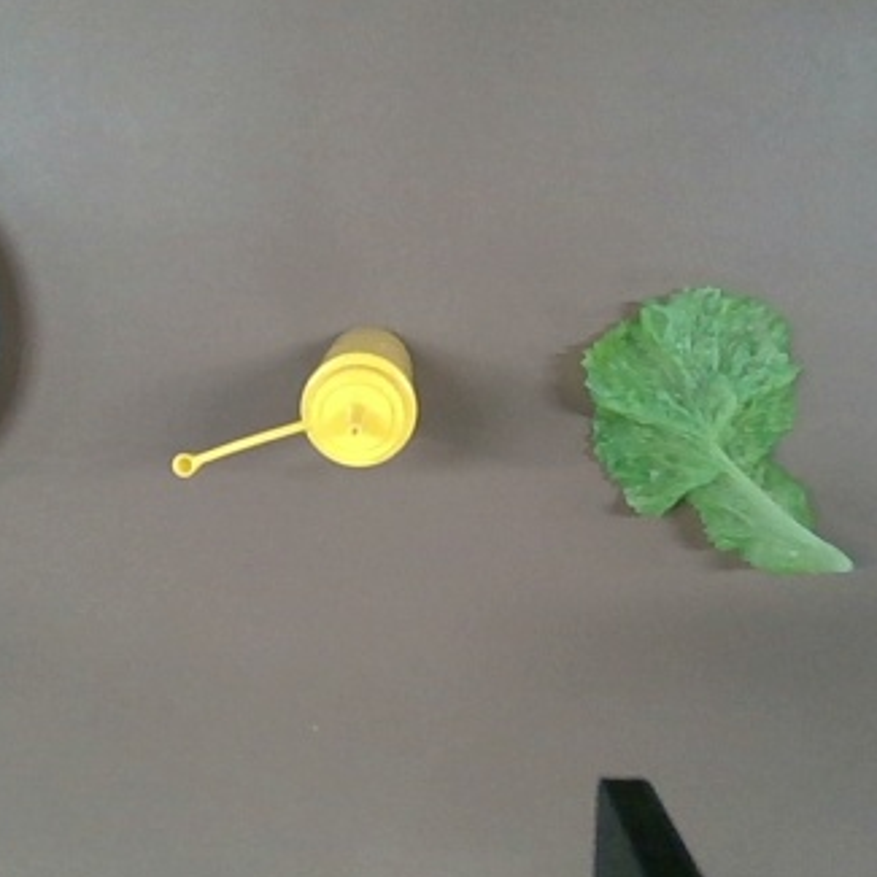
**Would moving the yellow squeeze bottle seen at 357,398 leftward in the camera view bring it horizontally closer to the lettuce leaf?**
No.

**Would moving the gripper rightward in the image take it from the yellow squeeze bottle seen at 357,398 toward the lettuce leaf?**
Yes.

